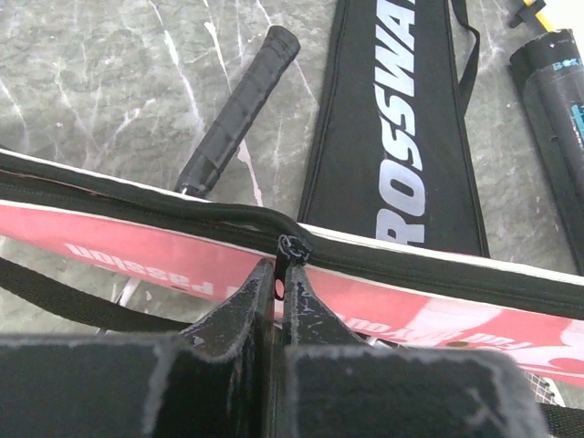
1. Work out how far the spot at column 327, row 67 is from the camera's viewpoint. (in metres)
0.376 m.
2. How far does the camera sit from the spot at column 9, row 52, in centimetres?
28.8 cm.
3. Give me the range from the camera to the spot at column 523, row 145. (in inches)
17.9 in.
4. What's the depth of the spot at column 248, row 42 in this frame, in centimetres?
35.9 cm.
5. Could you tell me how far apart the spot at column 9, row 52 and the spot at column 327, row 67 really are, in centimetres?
25.6 cm.
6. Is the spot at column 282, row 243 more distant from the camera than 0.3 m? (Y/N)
N.
